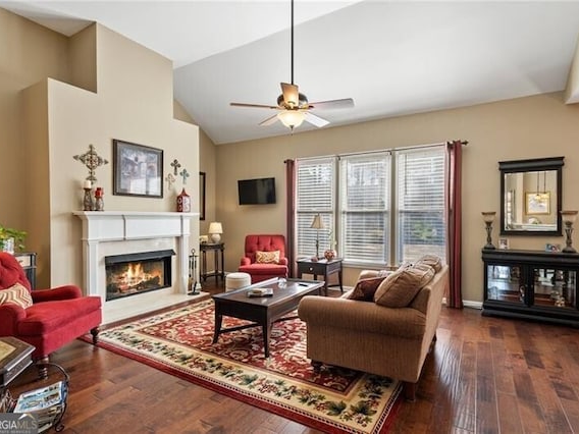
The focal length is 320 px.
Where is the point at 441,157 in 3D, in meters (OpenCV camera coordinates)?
(2.40, -0.94, 4.92)

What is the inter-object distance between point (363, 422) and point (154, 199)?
4338 mm

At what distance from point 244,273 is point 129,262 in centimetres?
170

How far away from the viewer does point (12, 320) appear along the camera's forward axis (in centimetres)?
268

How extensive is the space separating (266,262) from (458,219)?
10.6 feet

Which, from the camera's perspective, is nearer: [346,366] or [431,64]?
[346,366]

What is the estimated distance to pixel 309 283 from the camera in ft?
13.1

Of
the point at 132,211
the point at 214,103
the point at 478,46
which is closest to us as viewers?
the point at 478,46

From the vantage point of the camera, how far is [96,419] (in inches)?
85.2

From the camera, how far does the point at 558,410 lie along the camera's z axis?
2.16m

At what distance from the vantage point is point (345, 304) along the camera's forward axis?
2.54 meters

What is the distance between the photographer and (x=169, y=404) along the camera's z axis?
7.61 ft

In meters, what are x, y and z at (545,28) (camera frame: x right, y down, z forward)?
(2.89, -2.13, 3.48)

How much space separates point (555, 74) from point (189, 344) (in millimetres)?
5494

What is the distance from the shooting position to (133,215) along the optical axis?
461cm

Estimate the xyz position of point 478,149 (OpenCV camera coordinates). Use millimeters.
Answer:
(2835, -1015, 4657)

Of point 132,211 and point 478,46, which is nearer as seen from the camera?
point 478,46

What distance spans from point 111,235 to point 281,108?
2.98m

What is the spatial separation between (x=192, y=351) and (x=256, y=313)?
758 mm

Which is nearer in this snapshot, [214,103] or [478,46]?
[478,46]

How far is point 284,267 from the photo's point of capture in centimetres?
542

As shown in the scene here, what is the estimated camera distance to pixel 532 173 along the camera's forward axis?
14.1 feet

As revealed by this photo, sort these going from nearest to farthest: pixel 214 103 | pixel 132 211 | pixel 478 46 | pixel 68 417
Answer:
pixel 68 417 < pixel 478 46 < pixel 132 211 < pixel 214 103
